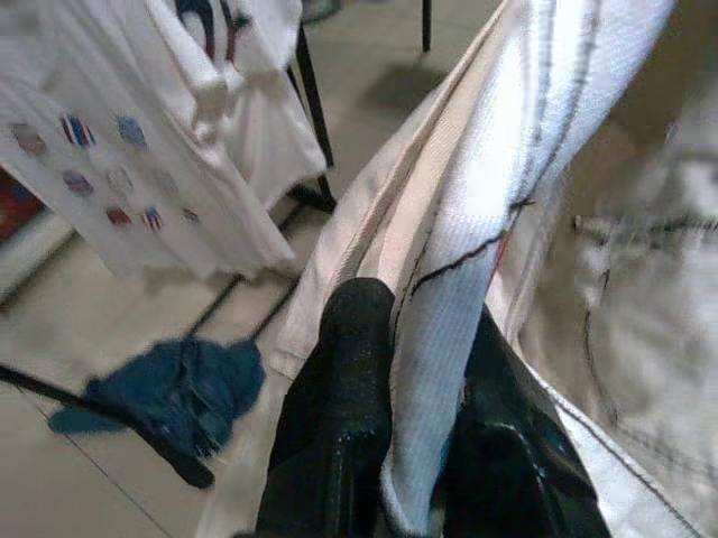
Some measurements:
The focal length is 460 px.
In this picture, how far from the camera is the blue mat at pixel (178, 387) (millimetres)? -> 931 mm
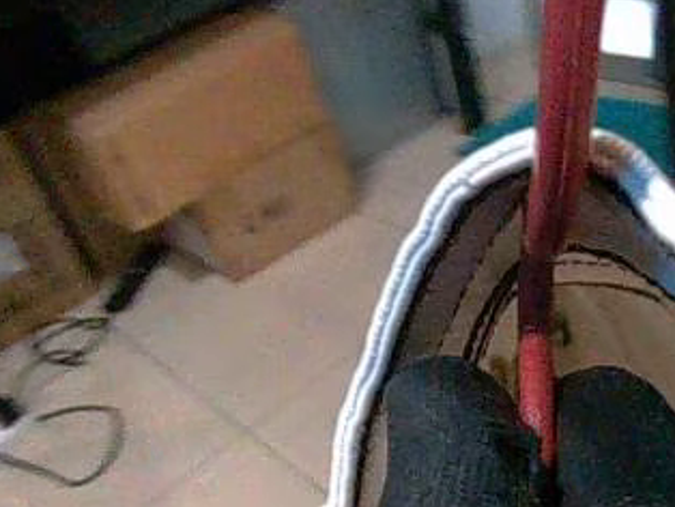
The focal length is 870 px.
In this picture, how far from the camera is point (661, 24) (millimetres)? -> 722 mm
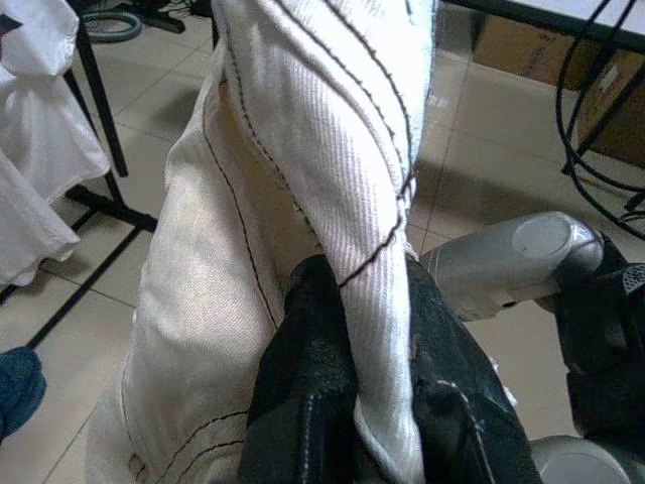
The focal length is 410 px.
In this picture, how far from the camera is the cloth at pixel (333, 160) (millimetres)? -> 60 mm
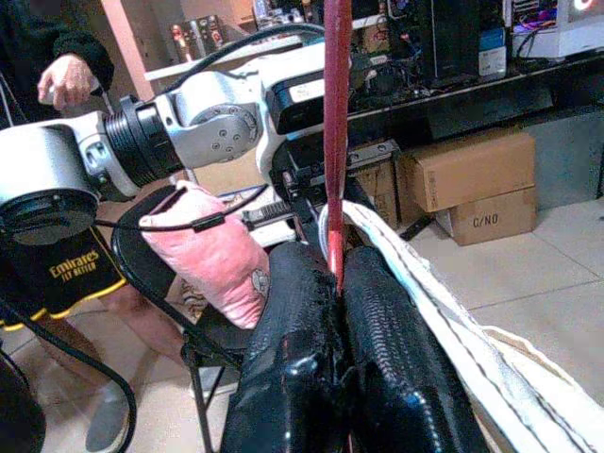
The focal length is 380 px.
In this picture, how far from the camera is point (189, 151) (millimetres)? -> 294 mm
